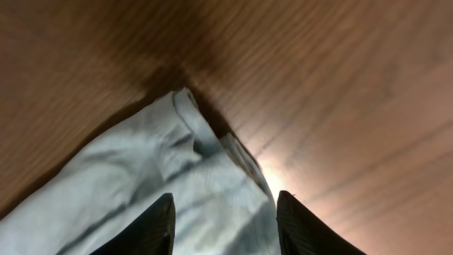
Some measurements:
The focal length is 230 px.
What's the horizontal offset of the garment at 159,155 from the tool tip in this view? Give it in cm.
Left: 3.9 centimetres.
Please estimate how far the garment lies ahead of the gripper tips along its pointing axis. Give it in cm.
4.5 centimetres.
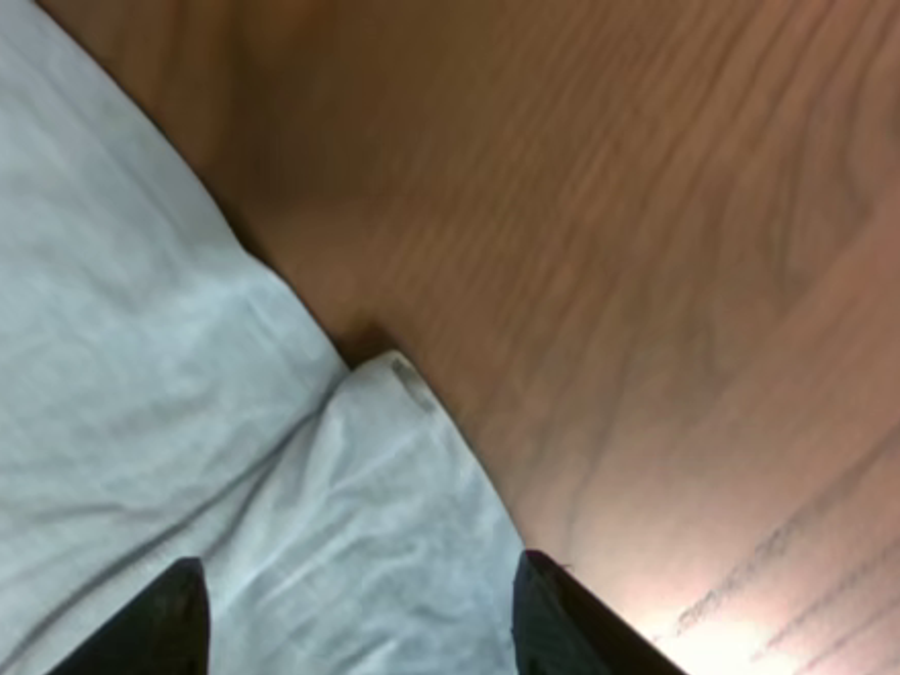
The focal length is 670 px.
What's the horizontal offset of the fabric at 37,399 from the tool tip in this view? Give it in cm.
Left: 11.7 centimetres.
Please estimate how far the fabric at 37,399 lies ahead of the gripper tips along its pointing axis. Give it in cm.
14.1 centimetres.
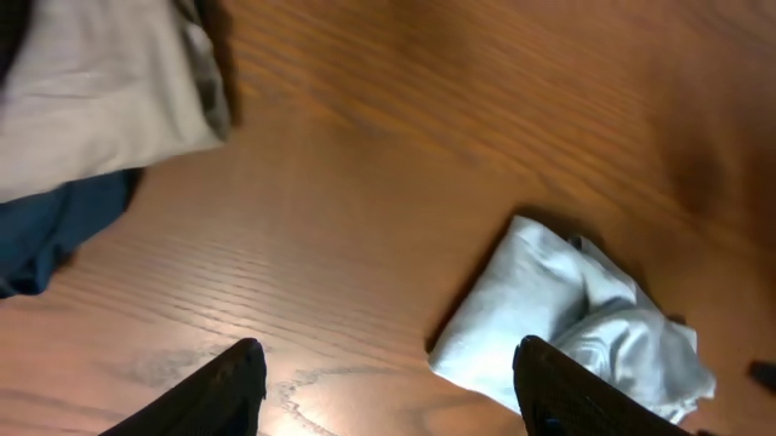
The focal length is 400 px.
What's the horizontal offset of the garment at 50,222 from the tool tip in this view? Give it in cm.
Left: 20.3 centimetres.
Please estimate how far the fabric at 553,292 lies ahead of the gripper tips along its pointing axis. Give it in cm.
17.4 centimetres.
